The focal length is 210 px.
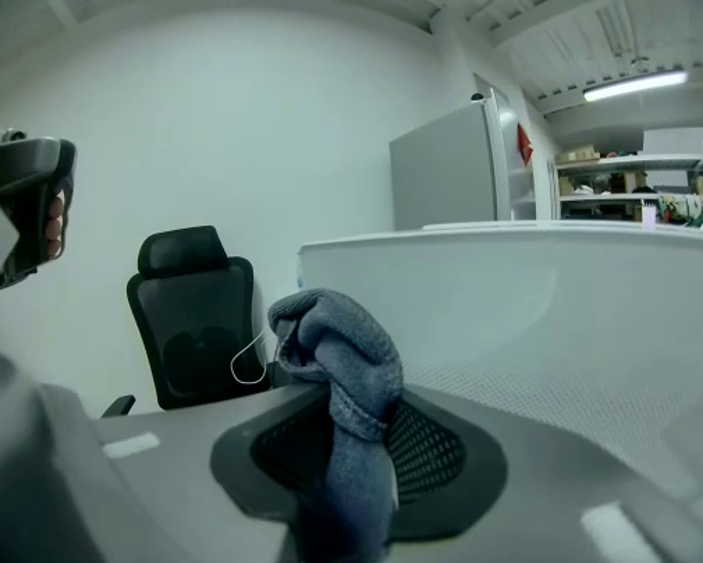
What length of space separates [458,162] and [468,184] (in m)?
0.10

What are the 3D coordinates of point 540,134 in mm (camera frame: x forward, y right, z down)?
(1776, 2436, -1937)

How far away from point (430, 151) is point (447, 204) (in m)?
0.24

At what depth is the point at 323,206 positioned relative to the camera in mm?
983

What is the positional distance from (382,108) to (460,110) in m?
0.58

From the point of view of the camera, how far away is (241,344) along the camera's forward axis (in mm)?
783

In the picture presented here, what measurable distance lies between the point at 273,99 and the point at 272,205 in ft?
1.78

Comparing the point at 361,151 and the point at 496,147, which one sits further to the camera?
the point at 361,151

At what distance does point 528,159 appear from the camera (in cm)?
64.0

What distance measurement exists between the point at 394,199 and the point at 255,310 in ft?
2.81

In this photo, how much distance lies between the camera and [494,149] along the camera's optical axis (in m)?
0.54

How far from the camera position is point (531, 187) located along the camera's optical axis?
2.356 ft

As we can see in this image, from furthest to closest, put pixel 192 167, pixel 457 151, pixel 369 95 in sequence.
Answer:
1. pixel 369 95
2. pixel 192 167
3. pixel 457 151

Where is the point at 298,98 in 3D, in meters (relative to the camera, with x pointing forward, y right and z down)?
(0.839, -0.278, -0.909)

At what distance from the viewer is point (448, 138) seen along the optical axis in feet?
2.22

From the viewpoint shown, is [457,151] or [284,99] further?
[284,99]

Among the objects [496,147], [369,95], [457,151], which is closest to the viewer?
[496,147]

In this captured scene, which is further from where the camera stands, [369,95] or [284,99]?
[369,95]

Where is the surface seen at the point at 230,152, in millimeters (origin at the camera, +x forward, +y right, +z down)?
(785, -546, -569)

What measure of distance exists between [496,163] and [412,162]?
0.39 m

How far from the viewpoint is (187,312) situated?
0.72m

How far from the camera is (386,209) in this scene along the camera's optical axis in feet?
3.64

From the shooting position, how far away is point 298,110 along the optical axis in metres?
0.85
